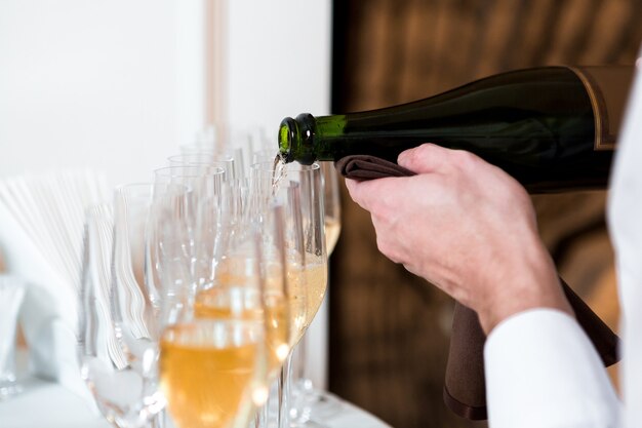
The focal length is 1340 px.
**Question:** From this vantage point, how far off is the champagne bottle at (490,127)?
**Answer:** 35.7 in

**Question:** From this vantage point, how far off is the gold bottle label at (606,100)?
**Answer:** 34.6 in

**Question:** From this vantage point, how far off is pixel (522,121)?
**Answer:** 35.6 in

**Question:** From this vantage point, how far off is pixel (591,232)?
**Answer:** 49.3 in

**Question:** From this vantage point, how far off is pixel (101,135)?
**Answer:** 51.4 in

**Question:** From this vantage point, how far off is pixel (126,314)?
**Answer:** 29.2 in

